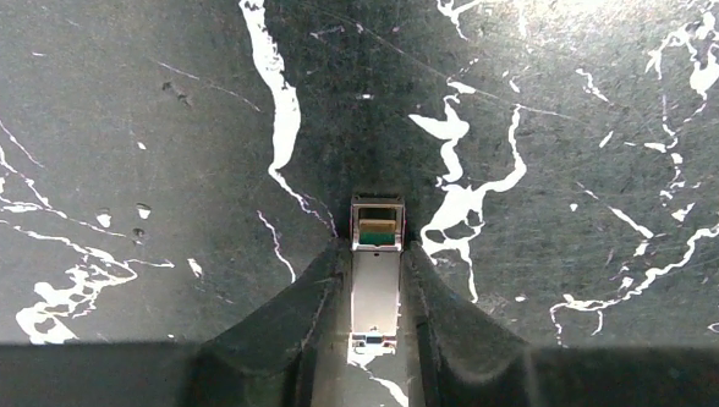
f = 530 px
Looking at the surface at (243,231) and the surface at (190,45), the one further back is the surface at (243,231).
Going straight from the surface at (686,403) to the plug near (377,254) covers 113 millimeters.
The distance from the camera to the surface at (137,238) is 150 millimeters.
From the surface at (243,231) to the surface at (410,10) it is 76 millimeters.
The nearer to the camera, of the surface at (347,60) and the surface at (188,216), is the surface at (347,60).
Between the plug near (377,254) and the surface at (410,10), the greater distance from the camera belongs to the plug near (377,254).
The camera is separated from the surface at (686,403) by 31 millimeters.
